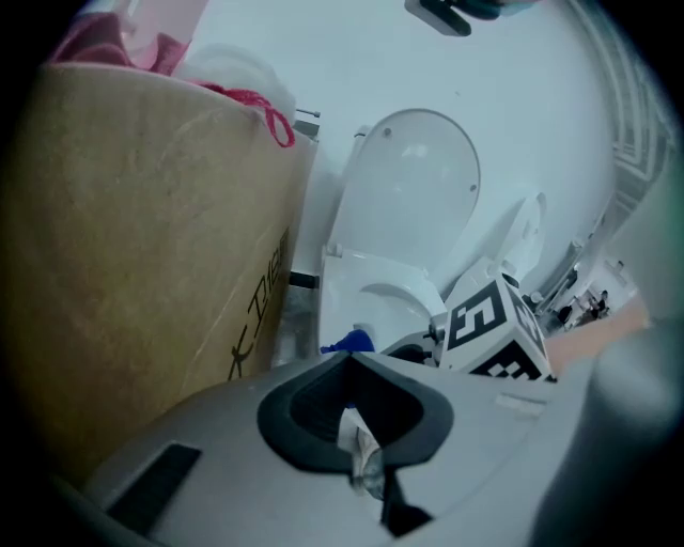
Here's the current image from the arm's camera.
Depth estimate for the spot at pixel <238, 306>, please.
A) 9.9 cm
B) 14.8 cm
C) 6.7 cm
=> B
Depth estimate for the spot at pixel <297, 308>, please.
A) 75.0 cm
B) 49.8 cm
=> A
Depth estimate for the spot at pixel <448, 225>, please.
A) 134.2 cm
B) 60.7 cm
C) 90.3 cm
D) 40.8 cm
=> D
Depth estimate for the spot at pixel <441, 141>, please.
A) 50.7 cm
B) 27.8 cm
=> B
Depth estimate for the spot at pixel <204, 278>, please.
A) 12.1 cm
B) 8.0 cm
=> B
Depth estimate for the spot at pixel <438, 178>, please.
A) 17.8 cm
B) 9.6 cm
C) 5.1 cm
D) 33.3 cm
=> D
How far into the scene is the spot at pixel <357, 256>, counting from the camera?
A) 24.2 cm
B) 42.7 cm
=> B
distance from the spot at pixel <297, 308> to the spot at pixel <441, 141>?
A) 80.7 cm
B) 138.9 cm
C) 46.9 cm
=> A
